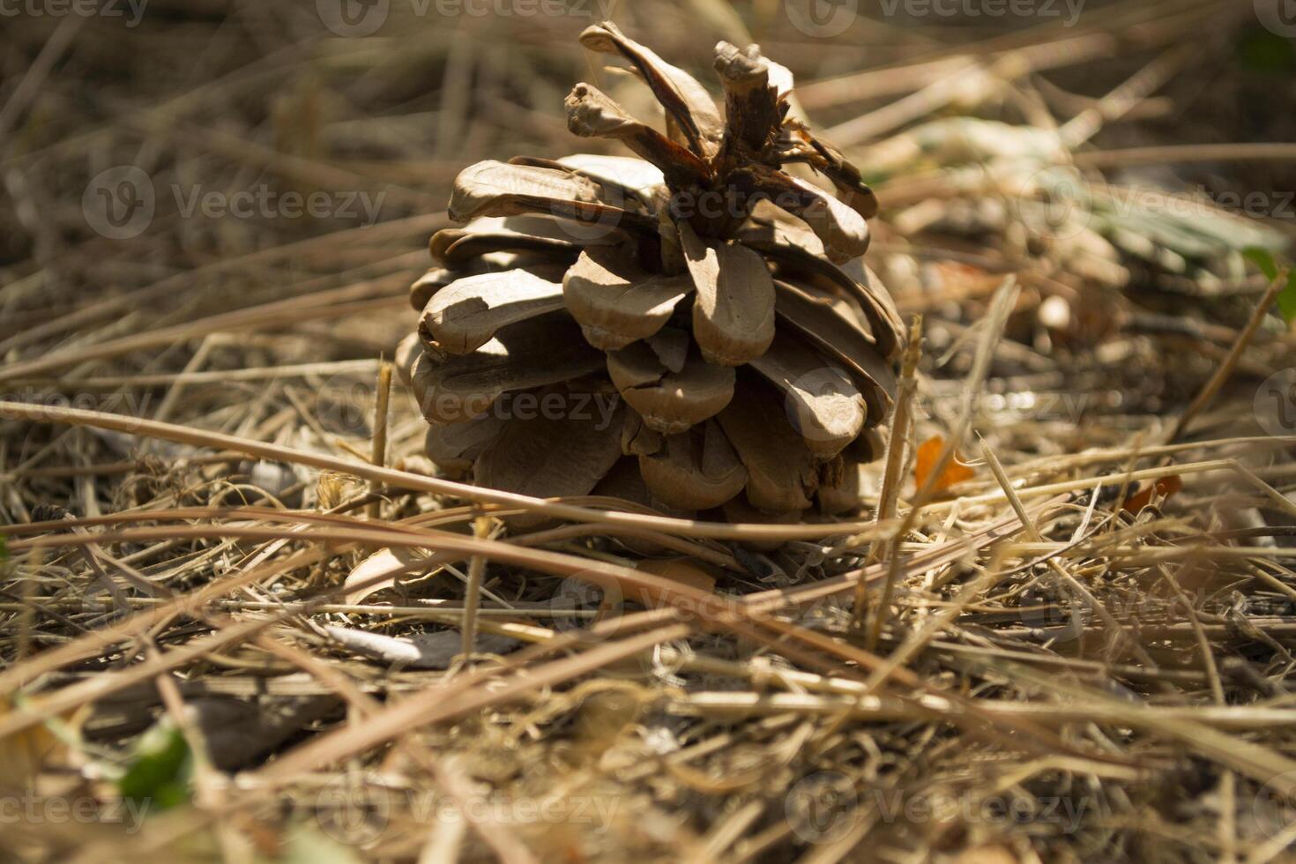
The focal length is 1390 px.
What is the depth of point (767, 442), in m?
0.202
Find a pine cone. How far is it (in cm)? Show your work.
Pixel: (659, 307)
Endpoints: (399, 358), (870, 272)
Apparent size = √((870 - 399)² + (358 - 272)²) = 479 px
Physical size ≈ 6.9 cm
Depth = focal length × physical size / apparent size = 1390 × 6.9 / 479 = 20.0 cm
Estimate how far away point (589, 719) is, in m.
0.171
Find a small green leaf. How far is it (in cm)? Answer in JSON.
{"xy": [159, 769], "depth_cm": 15.4}
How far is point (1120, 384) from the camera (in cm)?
27.4
